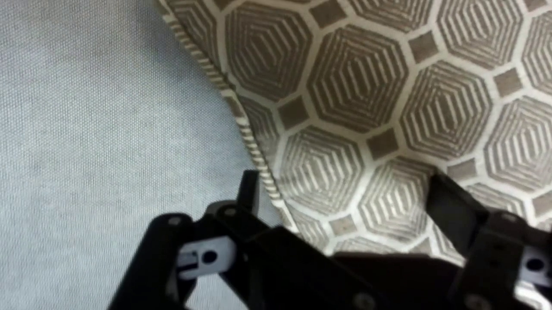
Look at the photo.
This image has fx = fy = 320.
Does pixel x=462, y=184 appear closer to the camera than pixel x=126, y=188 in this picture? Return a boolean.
true
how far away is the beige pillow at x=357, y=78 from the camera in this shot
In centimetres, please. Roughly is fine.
15
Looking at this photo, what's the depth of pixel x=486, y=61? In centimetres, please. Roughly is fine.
15
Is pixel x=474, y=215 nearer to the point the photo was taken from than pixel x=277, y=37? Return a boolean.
true
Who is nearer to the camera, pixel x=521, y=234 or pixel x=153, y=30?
pixel x=521, y=234
